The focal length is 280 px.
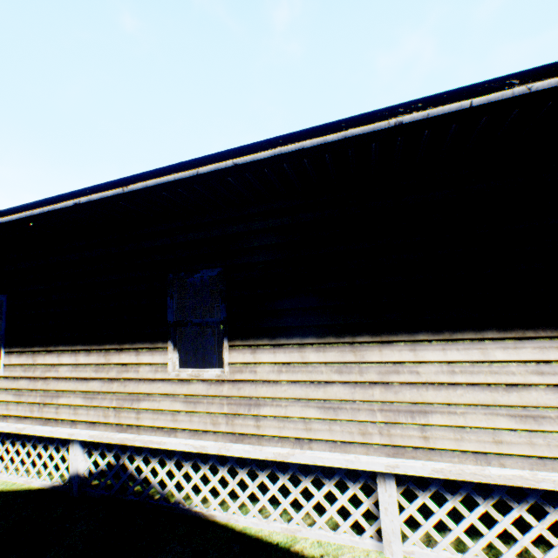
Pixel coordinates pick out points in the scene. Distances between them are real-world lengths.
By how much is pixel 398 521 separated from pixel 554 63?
449 centimetres

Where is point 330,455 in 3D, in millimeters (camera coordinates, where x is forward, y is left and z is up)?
(3389, -630, -2144)

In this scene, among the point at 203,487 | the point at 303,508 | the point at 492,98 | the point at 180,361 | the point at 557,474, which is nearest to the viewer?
the point at 492,98

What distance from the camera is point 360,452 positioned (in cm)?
336

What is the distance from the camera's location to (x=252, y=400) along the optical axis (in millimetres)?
3850

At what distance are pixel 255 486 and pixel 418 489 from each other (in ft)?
6.79

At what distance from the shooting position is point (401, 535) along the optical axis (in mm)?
3451

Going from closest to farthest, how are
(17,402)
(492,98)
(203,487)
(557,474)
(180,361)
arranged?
(492,98) < (557,474) < (203,487) < (17,402) < (180,361)

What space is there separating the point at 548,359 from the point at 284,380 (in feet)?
9.49

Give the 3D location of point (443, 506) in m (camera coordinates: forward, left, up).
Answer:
(3.12, -1.84, -2.55)

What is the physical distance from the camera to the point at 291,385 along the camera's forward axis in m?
3.70

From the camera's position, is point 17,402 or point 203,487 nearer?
point 203,487

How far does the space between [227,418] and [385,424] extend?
210 cm

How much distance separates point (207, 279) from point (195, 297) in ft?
2.91

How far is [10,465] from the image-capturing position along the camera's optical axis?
17.6ft

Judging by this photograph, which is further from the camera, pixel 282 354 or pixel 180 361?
pixel 180 361

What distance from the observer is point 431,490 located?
3.17 meters

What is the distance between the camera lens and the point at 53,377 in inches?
200

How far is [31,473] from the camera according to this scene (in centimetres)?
513

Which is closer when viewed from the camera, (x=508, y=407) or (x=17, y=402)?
(x=508, y=407)

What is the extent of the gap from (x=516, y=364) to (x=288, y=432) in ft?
8.97

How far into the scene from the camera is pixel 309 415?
11.8 feet

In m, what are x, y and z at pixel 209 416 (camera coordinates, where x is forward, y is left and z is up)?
(4.03, 1.00, -1.98)
